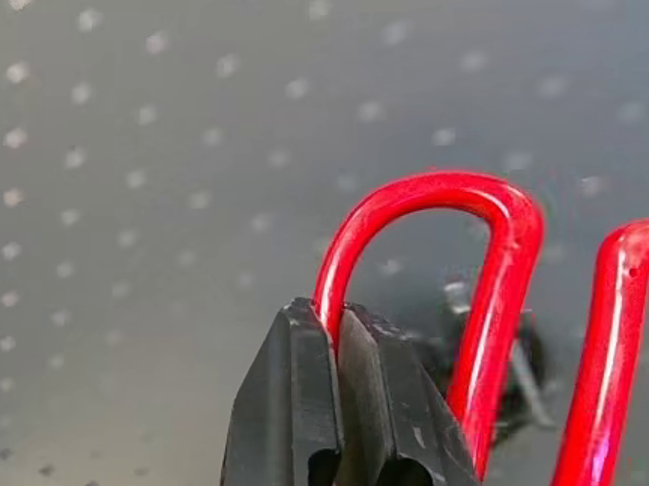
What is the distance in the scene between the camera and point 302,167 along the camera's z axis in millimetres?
196

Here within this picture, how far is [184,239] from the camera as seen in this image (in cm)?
21.6

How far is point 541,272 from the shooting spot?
0.194 m

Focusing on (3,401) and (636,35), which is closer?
(636,35)

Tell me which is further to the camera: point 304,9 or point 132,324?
point 132,324

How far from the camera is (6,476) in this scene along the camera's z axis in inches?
11.73

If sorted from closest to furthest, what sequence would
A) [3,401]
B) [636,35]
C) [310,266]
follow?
[636,35]
[310,266]
[3,401]

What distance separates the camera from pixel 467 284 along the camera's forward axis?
20.1 cm

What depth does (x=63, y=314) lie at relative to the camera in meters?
0.242

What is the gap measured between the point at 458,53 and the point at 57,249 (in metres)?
0.163

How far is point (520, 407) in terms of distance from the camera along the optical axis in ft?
0.689

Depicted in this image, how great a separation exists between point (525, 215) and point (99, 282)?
0.572 ft

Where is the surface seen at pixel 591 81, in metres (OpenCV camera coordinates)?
(0.072, -0.044, 0.170)

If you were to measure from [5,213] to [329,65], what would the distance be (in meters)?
0.140

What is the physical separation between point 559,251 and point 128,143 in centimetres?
14.7

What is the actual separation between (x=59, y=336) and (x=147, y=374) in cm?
4.2

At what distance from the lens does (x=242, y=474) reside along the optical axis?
73 mm

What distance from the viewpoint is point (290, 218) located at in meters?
0.204

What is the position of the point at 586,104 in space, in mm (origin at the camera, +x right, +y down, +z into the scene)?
(72, -38, 172)

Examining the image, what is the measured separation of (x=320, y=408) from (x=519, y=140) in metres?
0.122

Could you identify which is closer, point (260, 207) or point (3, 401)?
point (260, 207)

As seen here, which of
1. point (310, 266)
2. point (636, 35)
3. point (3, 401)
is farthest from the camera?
point (3, 401)

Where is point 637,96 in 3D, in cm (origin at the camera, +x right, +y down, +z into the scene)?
(8.4, -3.9, 16.9)
